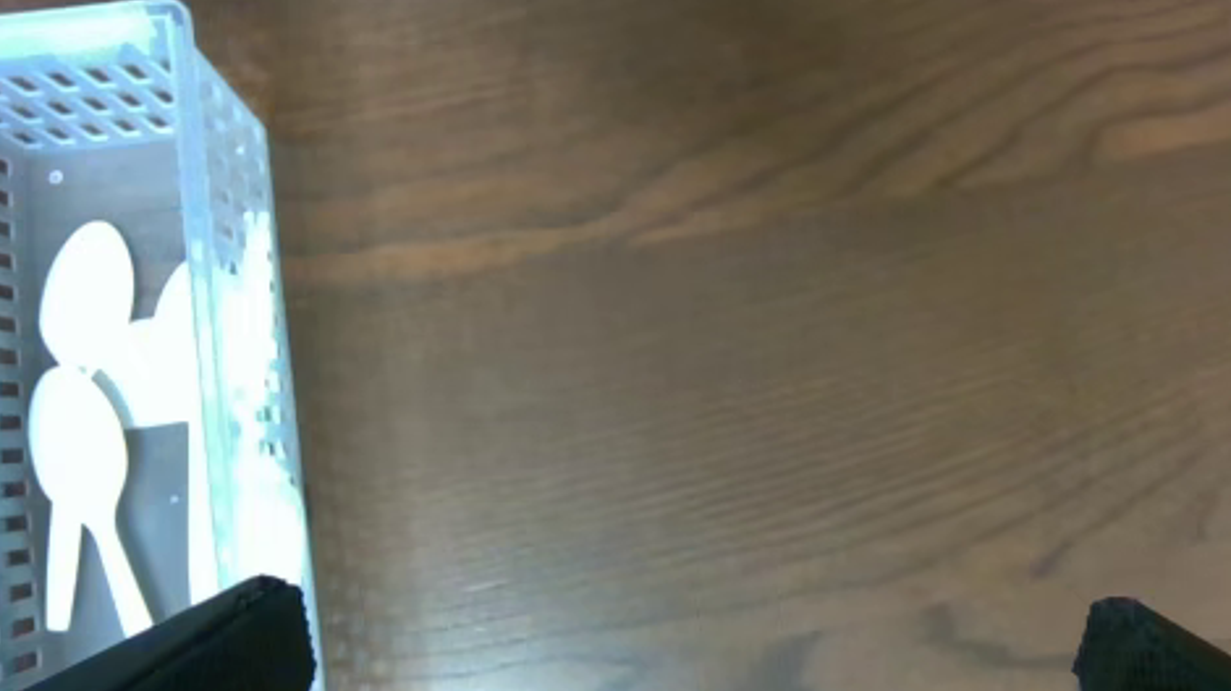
- narrower than 5.5 cm, the white spoon at x=85, y=307?
= Yes
- Length of the white spoon at x=85, y=307 (longest side)? In cm, please. Leave out the unit.
= 6.3
